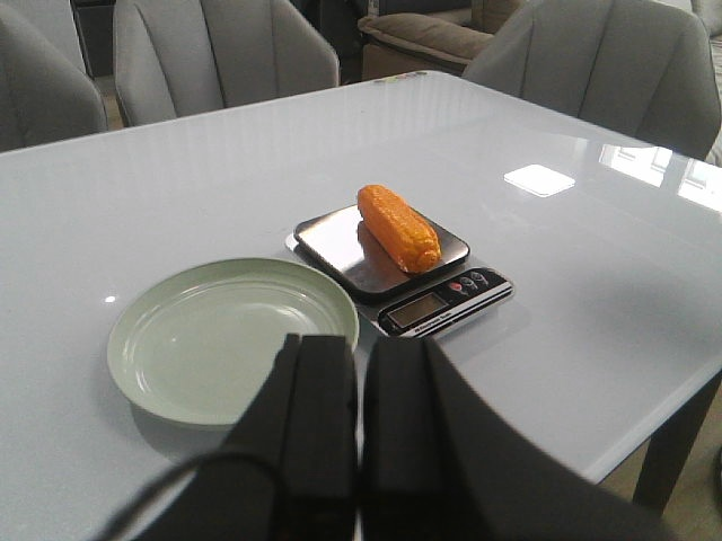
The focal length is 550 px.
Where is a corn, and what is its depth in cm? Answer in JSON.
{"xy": [407, 237], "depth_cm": 48.9}
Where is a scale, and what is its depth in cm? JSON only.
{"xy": [404, 304], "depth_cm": 49.0}
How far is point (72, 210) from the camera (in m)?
0.663
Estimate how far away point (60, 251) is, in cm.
59.1
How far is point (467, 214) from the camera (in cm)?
67.8
